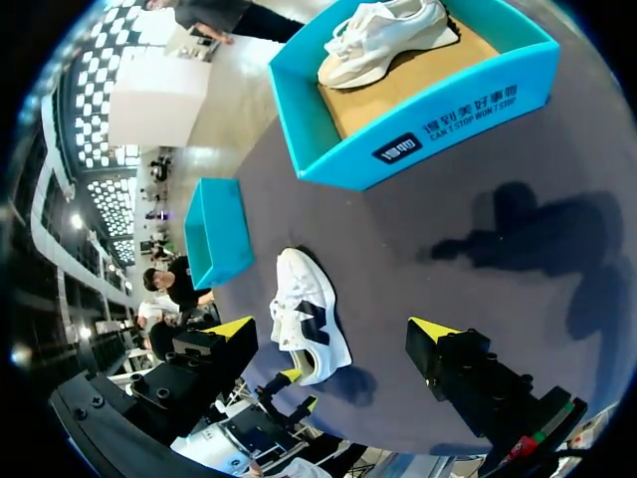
Operator: Pick the nearer of the spot at pixel <246, 79> and the spot at pixel <380, 72>.
A. the spot at pixel <246, 79> B. the spot at pixel <380, 72>
Robot: B
Operator: Pick the nearer of the spot at pixel <182, 143> and the spot at pixel <376, 332>.
A. the spot at pixel <376, 332> B. the spot at pixel <182, 143>
Robot: A
Operator: Pick the nearer of the spot at pixel <377, 190> and the spot at pixel <338, 200>.
A. the spot at pixel <338, 200> B. the spot at pixel <377, 190>
Robot: B
Operator: dist the spot at pixel <246, 79> to the spot at pixel <377, 190>?
A. 1983 millimetres B. 3364 millimetres
Robot: B
Operator: Estimate depth: the spot at pixel <360, 111>.
A. 533 millimetres B. 324 millimetres
Robot: B
Operator: dist the spot at pixel <380, 72> to the spot at pixel <376, 332>?
A. 230 millimetres B. 112 millimetres C. 54 millimetres D. 472 millimetres
Robot: D
